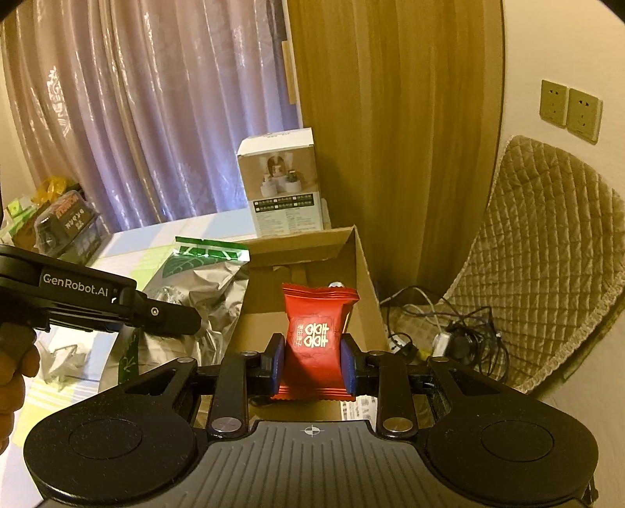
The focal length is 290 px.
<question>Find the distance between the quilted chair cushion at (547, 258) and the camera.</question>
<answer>About 16.8 inches</answer>
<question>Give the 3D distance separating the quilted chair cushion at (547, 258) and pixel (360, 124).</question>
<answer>About 18.8 inches</answer>
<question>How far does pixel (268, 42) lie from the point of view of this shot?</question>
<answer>About 40.5 inches</answer>
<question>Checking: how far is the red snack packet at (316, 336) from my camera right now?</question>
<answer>About 5.6 inches</answer>
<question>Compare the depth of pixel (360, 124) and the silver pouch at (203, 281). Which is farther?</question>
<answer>Pixel (360, 124)</answer>
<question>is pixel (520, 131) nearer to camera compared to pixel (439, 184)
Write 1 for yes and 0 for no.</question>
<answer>1</answer>
